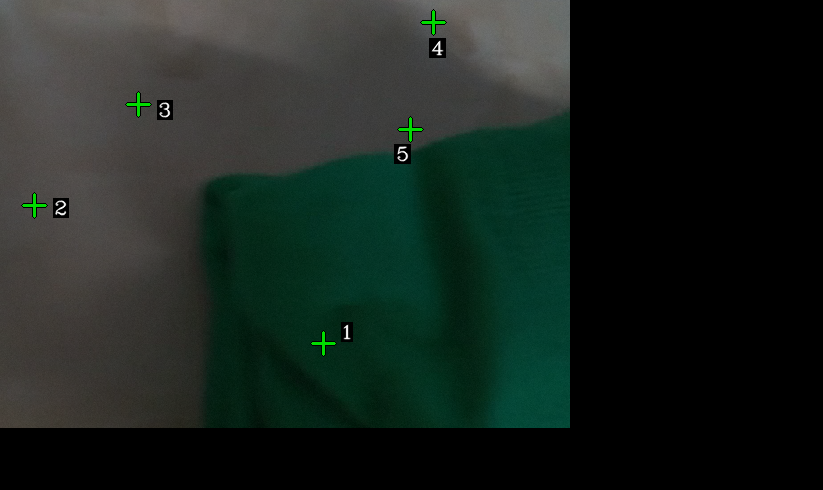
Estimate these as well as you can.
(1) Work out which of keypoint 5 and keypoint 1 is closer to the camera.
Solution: keypoint 1
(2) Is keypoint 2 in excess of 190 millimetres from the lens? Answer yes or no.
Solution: No
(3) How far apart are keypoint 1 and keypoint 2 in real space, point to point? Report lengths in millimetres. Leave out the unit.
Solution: 54
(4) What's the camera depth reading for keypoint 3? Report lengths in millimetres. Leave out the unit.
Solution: 130
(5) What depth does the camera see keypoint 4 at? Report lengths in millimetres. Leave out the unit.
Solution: 185
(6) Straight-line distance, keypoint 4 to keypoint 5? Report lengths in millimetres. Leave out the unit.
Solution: 30
